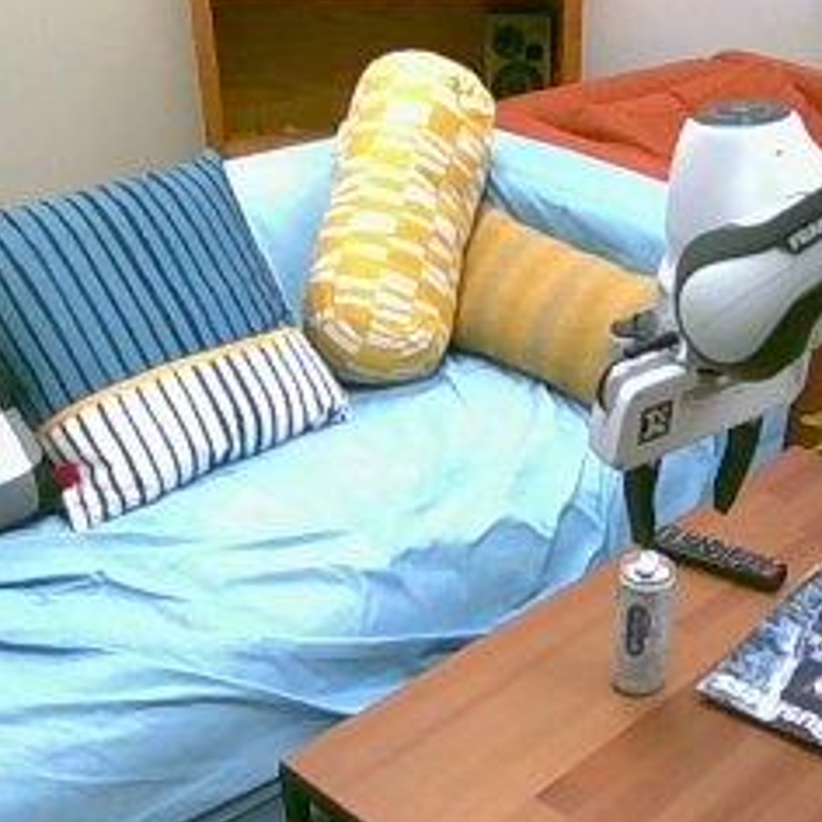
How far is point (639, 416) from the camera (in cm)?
100.9
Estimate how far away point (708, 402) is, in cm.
105.1
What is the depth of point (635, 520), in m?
1.115
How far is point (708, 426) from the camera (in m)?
1.067
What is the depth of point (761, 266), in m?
0.828
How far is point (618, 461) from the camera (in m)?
1.023
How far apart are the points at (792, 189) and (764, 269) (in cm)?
11.4
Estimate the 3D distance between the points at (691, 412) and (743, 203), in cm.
17.3
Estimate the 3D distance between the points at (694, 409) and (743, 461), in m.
0.106
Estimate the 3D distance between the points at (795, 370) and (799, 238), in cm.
29.7
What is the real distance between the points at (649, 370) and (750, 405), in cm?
11.9
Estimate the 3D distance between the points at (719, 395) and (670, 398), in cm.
5.0
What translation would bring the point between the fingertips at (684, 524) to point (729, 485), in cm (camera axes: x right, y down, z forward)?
3.7, -3.2, -0.2
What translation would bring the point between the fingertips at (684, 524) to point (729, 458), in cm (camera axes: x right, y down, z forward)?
3.6, -5.3, -1.6
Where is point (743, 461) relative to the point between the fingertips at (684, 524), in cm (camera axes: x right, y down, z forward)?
4.7, -5.0, -1.7
